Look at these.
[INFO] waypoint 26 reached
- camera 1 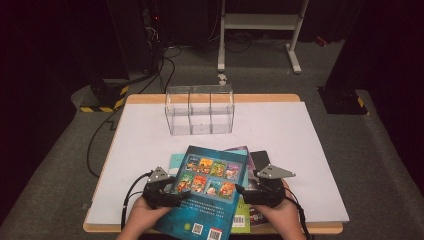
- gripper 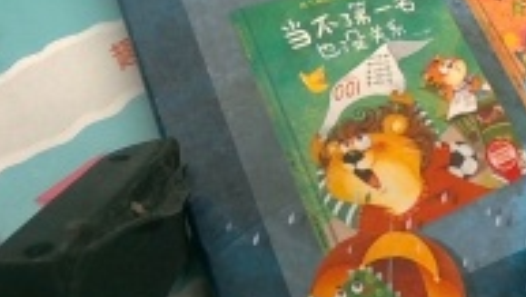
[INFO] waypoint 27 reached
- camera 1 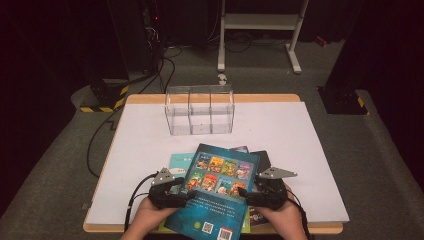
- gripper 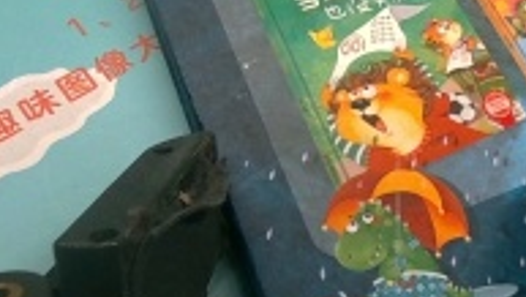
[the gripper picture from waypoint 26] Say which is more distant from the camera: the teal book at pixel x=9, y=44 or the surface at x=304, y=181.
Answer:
The teal book at pixel x=9, y=44
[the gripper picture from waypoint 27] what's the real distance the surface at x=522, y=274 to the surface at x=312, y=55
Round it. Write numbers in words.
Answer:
Six centimetres
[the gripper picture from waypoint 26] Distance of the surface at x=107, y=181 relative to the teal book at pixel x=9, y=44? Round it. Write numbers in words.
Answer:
Six centimetres
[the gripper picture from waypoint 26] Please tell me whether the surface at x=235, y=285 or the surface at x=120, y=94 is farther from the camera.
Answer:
The surface at x=120, y=94
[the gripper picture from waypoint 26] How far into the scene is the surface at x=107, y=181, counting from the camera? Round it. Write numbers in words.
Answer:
Eight centimetres
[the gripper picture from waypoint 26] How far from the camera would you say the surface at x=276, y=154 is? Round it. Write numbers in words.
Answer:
Nine centimetres
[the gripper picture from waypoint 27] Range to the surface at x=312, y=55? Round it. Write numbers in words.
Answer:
Twelve centimetres
